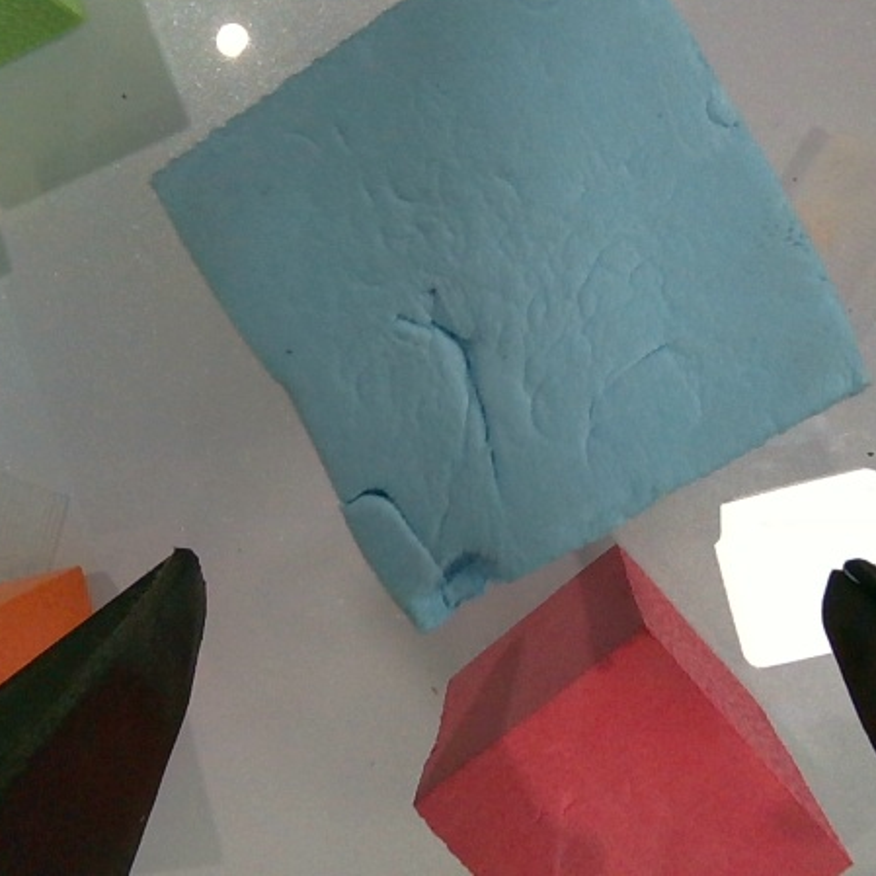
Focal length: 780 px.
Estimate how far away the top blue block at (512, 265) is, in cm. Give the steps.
True span ≈ 6.2 cm
Opposite edges: (372, 23), (650, 503)
Span in the image = √((650 − 372)² + (503 − 23)²) = 555 px
Distance from the camera = focal length × true span ÷ span in the image = 780 × 6.2 ÷ 555 = 8.7 cm
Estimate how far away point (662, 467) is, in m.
0.084
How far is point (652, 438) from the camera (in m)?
0.084
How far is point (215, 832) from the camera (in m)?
0.223
